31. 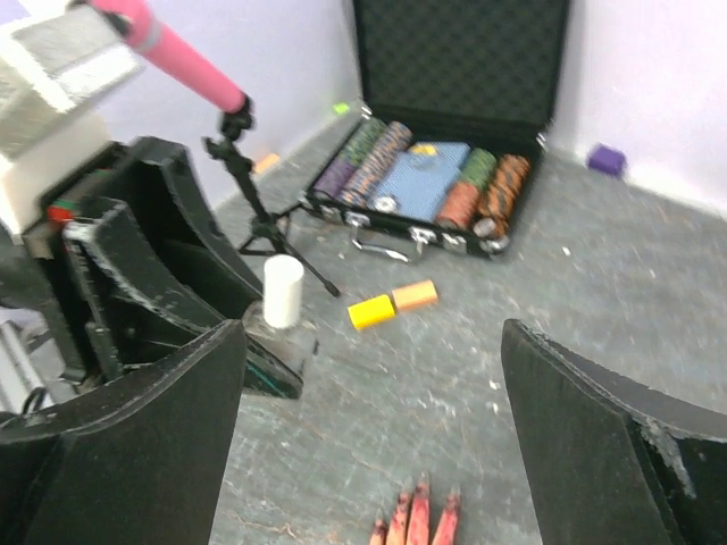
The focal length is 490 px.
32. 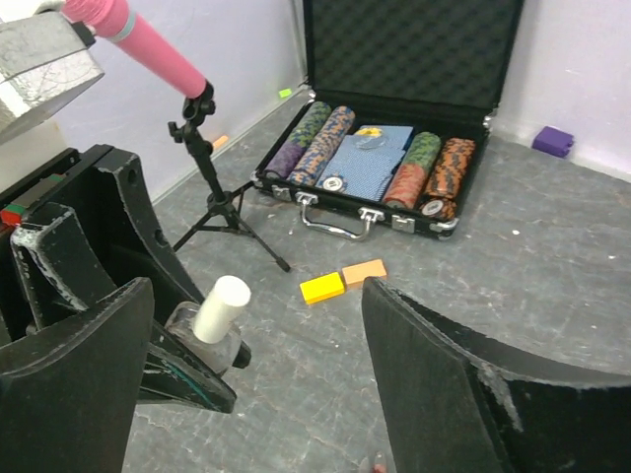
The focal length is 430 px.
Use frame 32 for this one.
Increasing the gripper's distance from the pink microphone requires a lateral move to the right.
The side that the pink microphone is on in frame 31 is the left.
